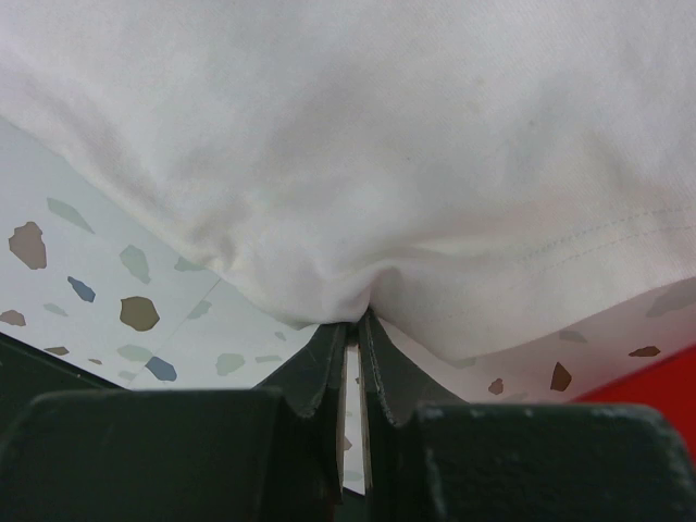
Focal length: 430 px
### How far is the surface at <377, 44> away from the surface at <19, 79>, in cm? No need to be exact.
9 centimetres

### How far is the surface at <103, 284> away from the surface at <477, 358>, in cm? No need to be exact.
14 centimetres

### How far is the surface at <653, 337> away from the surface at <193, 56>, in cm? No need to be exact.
17 centimetres

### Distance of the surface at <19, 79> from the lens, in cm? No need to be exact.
10 centimetres

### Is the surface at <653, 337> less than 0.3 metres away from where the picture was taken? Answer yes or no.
Yes

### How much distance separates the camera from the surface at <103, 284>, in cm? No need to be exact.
15 centimetres

